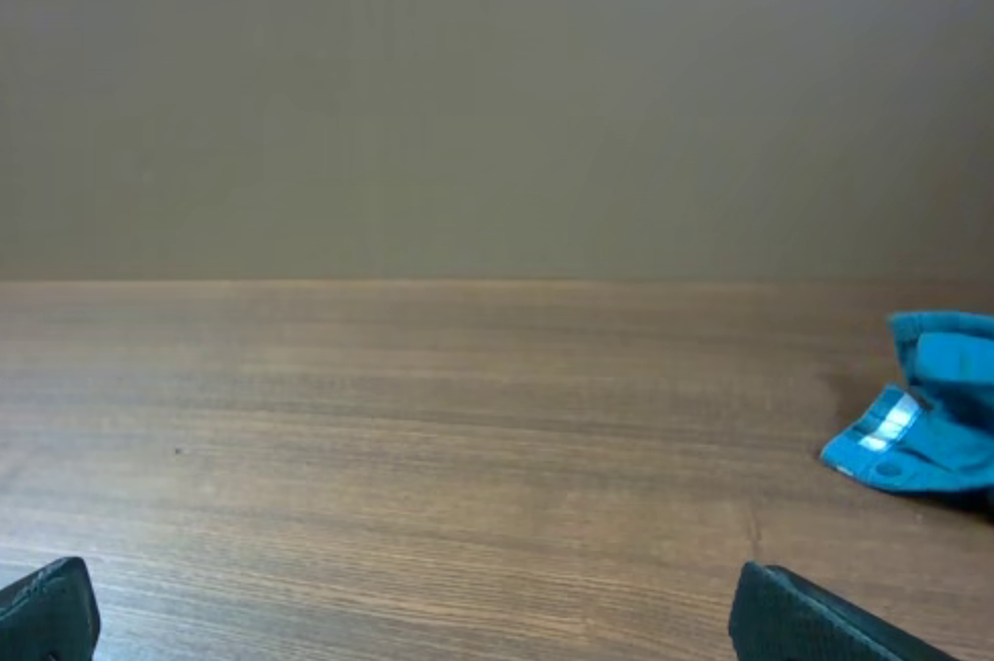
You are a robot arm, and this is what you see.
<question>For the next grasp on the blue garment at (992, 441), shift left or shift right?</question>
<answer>That's right.</answer>
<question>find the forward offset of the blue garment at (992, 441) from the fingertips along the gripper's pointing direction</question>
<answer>Approximately 21.8 centimetres.</answer>
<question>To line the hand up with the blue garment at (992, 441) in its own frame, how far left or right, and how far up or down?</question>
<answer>Move 28.8 centimetres right and 11.1 centimetres down.</answer>
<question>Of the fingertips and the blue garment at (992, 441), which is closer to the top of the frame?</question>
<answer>The blue garment at (992, 441) is closer to the top edge than the fingertips.</answer>
